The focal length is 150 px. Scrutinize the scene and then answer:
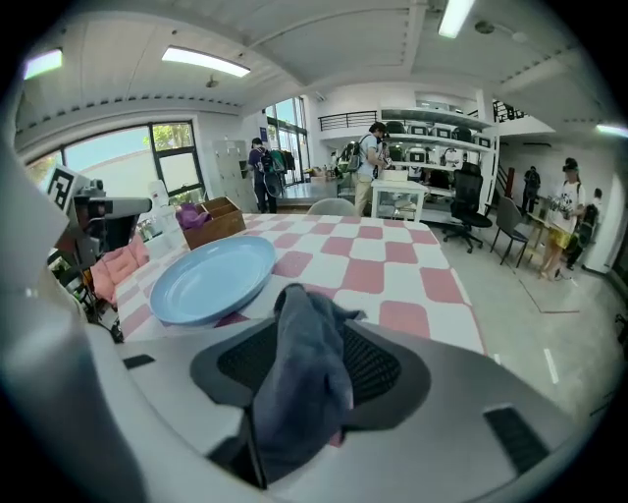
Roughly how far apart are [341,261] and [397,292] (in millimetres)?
114

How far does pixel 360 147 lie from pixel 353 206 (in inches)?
58.70

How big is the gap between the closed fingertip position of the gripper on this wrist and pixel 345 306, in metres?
0.101

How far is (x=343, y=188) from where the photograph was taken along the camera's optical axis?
2.912 m

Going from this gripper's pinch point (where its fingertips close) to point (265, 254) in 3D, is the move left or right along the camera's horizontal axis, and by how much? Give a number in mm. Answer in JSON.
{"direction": "left", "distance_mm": 85}

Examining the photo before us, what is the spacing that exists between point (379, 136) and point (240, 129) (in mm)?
3547

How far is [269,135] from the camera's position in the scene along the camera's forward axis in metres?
4.197

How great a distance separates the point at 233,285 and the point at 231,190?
10.953ft

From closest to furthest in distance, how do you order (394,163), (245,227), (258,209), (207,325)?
(207,325) < (245,227) < (394,163) < (258,209)

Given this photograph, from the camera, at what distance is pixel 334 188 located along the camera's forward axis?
198.44 inches

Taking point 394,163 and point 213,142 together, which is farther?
point 213,142

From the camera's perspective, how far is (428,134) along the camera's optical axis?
1546 millimetres

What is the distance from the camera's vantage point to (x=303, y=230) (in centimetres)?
42.6

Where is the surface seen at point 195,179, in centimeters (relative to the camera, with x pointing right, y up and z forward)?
(-262.1, 156.7, 267.5)

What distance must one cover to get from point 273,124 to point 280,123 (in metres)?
0.444

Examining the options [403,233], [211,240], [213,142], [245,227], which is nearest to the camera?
[403,233]

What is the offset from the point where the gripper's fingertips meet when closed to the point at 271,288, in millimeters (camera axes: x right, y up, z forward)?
(-58, -12, 125)

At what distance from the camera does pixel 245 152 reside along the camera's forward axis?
2972mm

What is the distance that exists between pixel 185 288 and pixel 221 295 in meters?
0.096

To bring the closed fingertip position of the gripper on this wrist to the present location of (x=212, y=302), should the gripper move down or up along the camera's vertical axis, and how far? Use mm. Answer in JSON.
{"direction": "down", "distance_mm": 34}

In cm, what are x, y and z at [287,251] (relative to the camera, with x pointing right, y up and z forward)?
(-5.5, -0.6, 33.2)

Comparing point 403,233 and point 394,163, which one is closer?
point 403,233

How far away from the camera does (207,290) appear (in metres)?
0.231

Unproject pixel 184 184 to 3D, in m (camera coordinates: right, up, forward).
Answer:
(-2.745, 1.395, 2.486)

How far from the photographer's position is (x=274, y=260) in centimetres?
24.6

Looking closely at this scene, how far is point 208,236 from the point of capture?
1.307ft

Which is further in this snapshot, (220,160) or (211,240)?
(220,160)
